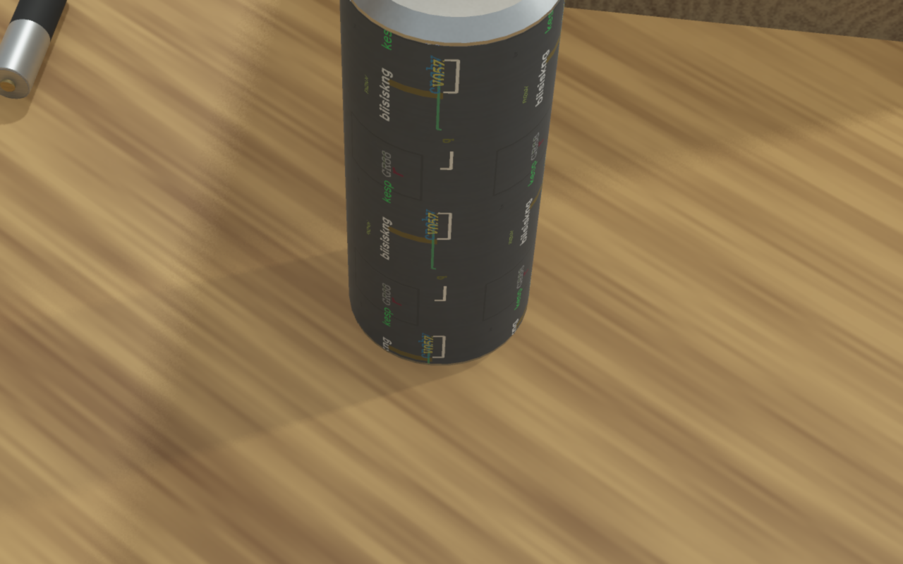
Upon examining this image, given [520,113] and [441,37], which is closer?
[441,37]

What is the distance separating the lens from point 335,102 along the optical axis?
508mm

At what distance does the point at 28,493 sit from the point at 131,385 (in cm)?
4.2

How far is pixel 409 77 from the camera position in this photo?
352 millimetres

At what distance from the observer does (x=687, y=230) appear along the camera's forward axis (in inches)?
18.88

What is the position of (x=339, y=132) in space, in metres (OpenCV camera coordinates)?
(-0.036, -0.048, 0.500)

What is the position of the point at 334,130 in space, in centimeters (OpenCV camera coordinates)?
(-3.8, -4.9, 50.1)

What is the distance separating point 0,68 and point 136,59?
0.150 feet

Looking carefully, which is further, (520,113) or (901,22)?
(901,22)

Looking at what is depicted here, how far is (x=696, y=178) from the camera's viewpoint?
1.618 feet

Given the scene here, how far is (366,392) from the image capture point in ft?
1.441

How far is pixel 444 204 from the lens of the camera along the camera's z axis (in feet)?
1.260

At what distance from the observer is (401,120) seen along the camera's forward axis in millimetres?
364

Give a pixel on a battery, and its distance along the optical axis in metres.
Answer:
(27, 44), 0.501 metres

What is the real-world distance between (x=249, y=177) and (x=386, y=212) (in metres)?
0.106

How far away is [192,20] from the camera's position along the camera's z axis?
0.530 metres

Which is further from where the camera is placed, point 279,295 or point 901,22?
point 901,22

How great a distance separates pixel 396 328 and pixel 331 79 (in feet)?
0.389
